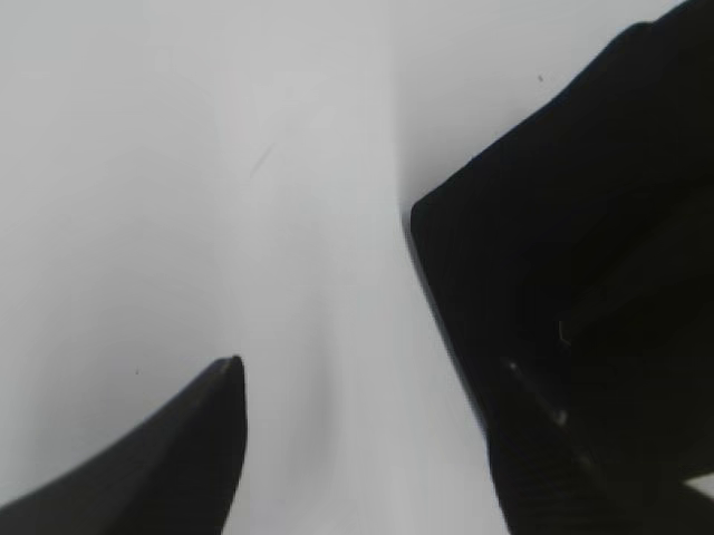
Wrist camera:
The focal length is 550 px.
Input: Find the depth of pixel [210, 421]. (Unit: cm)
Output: 9 centimeters
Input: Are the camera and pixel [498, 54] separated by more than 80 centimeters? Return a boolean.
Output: False
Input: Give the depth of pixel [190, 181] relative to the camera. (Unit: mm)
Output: 290 millimeters
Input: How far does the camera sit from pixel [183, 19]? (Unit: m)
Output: 0.33 meters
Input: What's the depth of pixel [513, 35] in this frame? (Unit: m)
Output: 0.38 meters
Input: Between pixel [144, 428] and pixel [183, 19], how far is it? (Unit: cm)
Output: 30 centimeters
